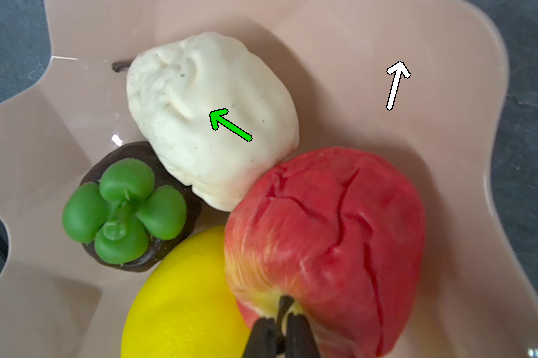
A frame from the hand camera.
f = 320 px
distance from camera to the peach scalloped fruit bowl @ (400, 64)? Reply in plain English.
The peach scalloped fruit bowl @ (400, 64) sits about 12.5 centimeters away.

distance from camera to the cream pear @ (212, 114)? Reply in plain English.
It's about 12.0 centimeters away.

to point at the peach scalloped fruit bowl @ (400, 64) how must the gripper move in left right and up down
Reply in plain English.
About 5.0 centimeters to the right and 5.9 centimeters up.

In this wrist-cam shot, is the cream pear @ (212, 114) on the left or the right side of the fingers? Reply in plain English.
Should be left.

